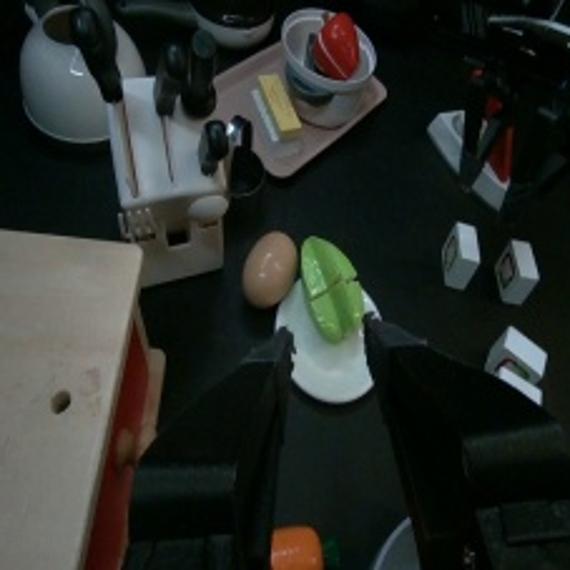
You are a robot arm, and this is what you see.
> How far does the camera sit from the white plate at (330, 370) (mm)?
333 mm
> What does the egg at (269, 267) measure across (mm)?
41 mm
